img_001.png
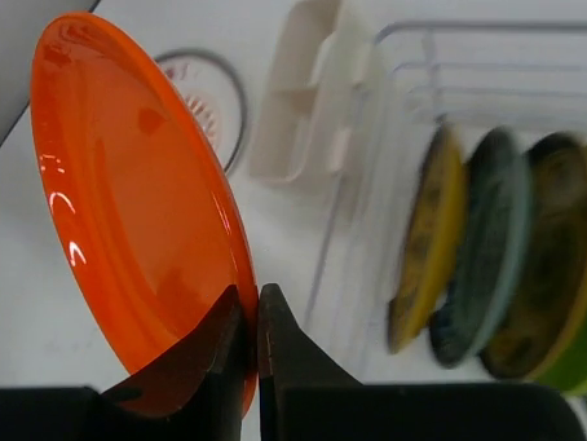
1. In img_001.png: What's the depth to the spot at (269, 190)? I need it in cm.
47 centimetres, roughly.
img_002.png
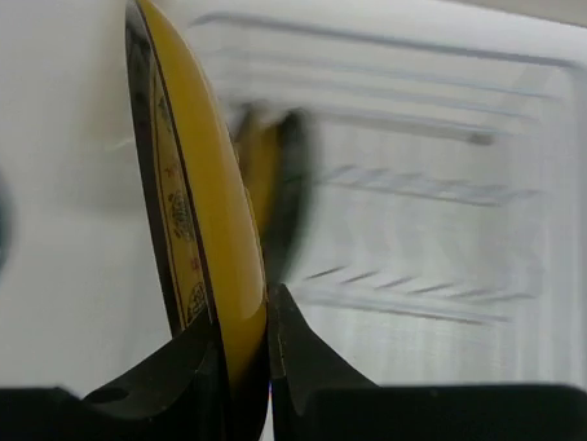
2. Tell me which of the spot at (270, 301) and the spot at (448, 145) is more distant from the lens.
The spot at (448, 145) lies farther out.
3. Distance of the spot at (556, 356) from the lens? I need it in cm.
It's about 44 centimetres away.
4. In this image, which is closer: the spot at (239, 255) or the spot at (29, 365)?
Closer: the spot at (239, 255)
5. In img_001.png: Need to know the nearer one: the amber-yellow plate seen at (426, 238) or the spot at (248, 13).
The amber-yellow plate seen at (426, 238) is closer to the camera.
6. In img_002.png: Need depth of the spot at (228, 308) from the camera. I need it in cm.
11 centimetres or so.
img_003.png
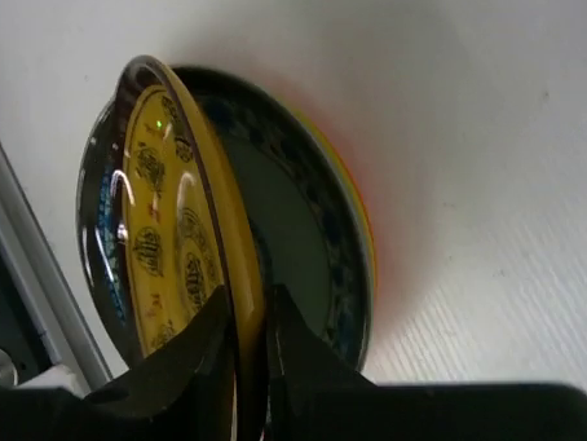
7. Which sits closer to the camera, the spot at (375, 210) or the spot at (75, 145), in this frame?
Should be the spot at (375, 210).
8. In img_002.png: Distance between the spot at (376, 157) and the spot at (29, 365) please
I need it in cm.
Around 36 centimetres, point to point.
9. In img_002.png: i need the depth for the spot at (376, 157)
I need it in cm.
48 centimetres from the camera.
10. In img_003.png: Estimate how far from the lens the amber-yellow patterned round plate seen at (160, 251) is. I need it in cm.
19 centimetres from the camera.
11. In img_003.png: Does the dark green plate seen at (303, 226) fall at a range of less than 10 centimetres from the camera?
no
